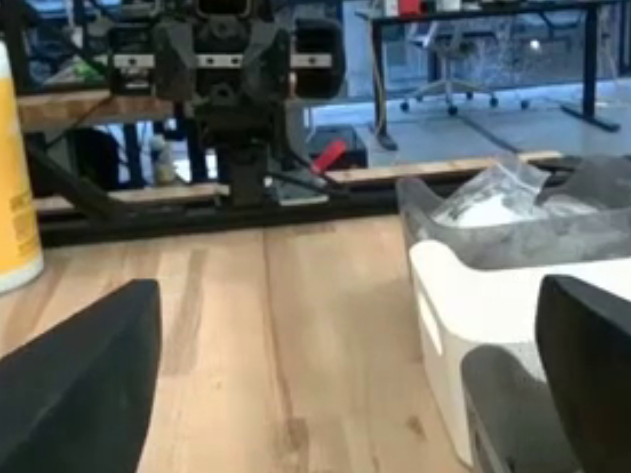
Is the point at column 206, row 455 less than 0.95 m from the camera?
yes
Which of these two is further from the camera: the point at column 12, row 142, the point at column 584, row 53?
point at column 584, row 53
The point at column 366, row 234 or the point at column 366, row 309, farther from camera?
point at column 366, row 234
